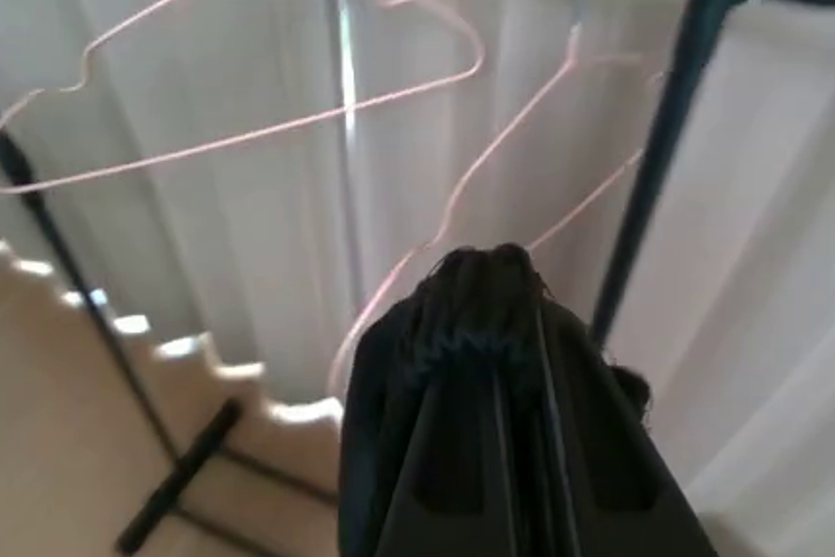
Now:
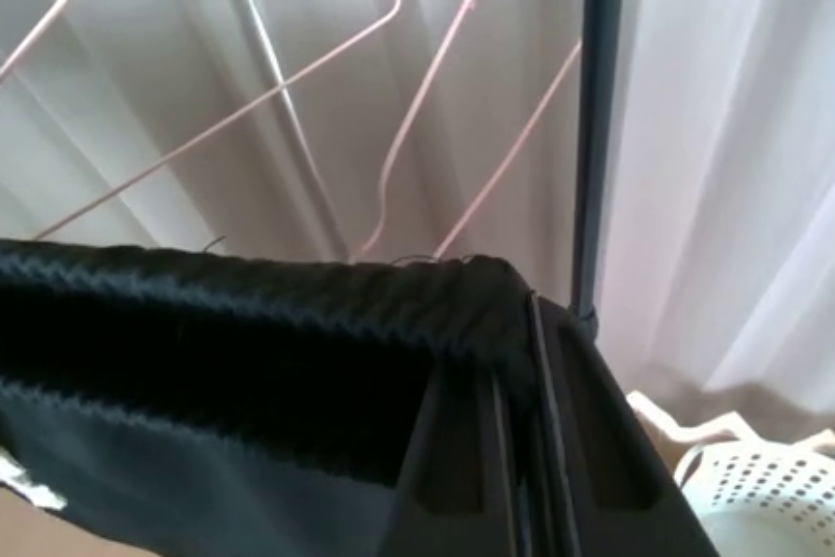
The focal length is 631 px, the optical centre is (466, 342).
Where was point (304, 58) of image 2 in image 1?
[379, 89]
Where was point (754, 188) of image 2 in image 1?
[762, 315]
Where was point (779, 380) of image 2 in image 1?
[744, 515]
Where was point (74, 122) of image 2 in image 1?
[142, 96]
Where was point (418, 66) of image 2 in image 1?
[484, 125]
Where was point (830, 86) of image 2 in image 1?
out of view
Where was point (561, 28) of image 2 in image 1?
[623, 123]
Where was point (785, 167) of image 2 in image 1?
[795, 301]
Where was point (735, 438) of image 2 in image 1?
out of view
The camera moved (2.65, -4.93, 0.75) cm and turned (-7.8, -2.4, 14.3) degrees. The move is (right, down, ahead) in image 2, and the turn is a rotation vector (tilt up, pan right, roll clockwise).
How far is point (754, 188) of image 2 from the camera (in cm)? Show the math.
Same point in image 1: (762, 315)
Lens distortion: small
With the camera's turn undone = (762, 315) rotated by (7.8, 2.4, -14.3) degrees = (775, 148)
Disparity in y = 148 − 188 = -40 px
Pixels from centre = 148 − 342 = -194 px
Depth = (focal length × move down − pixels from centre × move ahead) / disparity = (631 × (-4.93) − (-194) × 0.75) / (-40) = (-3110.83 − (-145.5)) / (-40) = -2965.33 / (-40) = 74.1 cm
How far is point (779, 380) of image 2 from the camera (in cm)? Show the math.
Same point in image 1: (744, 515)
Lens distortion: small
With the camera's turn undone = (744, 515) rotated by (7.8, 2.4, -14.3) degrees = (794, 352)
Disparity in y = 352 − 380 = -28 px
Pixels from centre = 352 − 342 = 10 px
Depth = (focal length × move down − pixels from centre × move ahead) / disparity = (631 × (-4.93) − 10 × 0.75) / (-28) = (-3110.83 − 7.5) / (-28) = -3118.33 / (-28) = 111.4 cm
